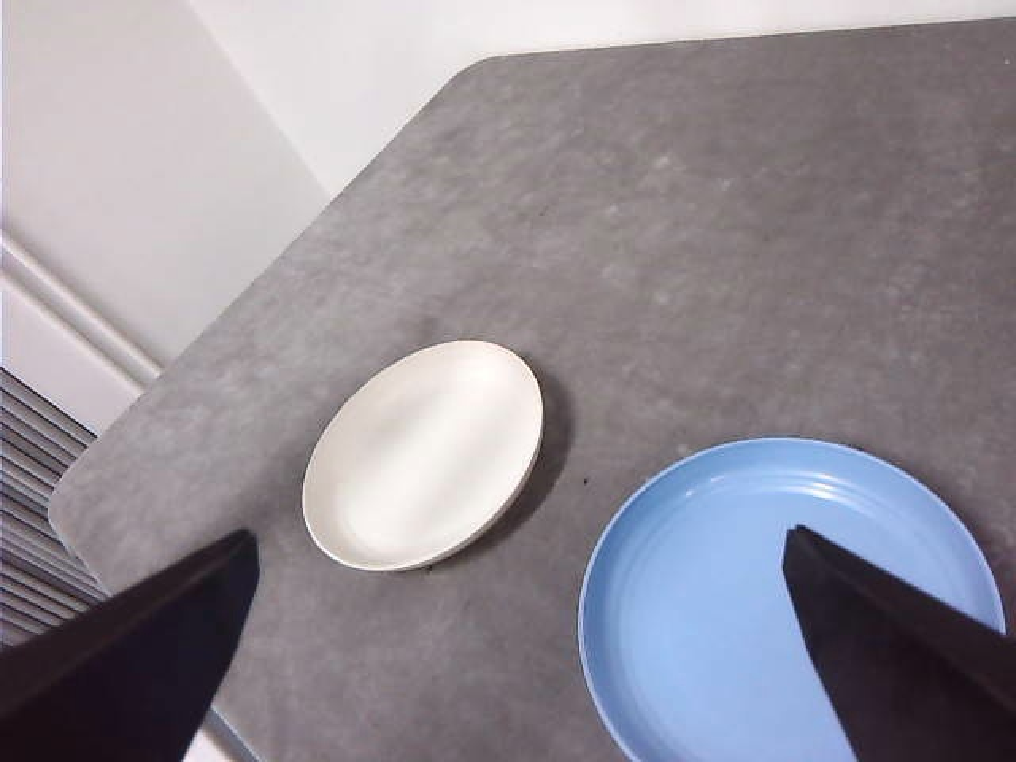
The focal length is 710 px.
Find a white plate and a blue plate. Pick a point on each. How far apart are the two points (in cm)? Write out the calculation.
White plate: at (424, 456), depth ≈ 54.7 cm
Blue plate: at (700, 673), depth ≈ 36.6 cm
Difference in the image plane ≈ 18.8 cm
Depth difference = 54.7 − 36.6 = 18.1 cm
Total distance = √(difference in the image plane² + depth difference²) = √(18.8² + 18.1²) = 26.1 cm
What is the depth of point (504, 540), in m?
0.471
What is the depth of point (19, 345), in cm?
119.3
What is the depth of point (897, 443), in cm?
40.4
